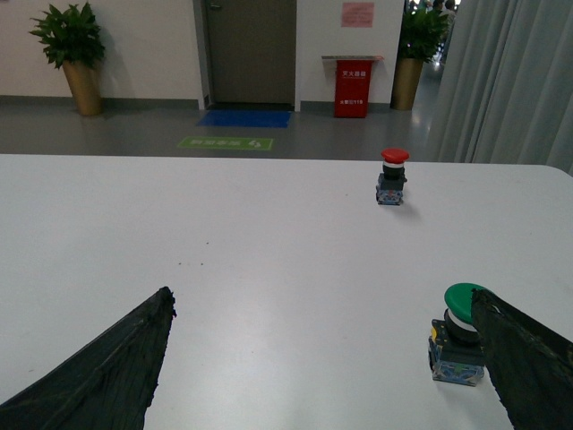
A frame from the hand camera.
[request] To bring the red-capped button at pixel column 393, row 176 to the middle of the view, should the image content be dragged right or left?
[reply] Left.
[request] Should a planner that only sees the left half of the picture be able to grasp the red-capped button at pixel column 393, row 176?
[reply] No.
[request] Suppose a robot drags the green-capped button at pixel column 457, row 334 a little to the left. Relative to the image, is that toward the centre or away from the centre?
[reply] Toward the centre.
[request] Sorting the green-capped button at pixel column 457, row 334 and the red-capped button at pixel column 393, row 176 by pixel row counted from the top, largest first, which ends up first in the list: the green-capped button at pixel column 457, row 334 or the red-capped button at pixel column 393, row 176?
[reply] The green-capped button.
